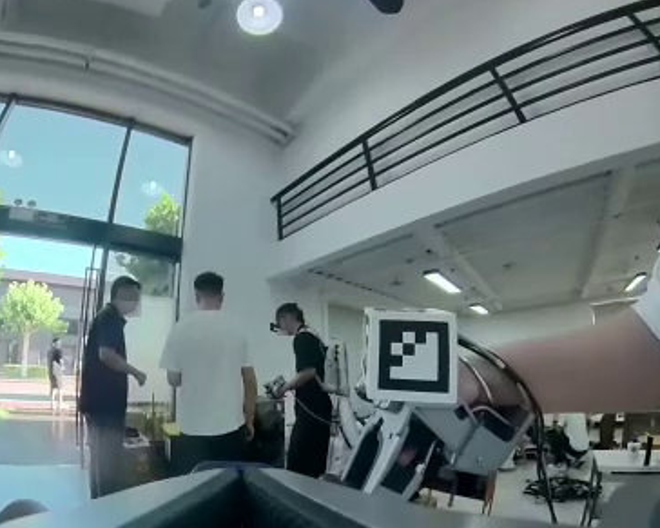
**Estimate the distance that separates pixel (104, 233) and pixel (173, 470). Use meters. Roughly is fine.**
3.05

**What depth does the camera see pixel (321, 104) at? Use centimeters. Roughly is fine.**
484

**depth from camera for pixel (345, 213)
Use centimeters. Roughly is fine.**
367

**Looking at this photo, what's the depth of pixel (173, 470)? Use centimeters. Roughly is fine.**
188

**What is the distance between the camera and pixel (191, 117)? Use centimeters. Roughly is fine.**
411

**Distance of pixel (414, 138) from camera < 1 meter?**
No

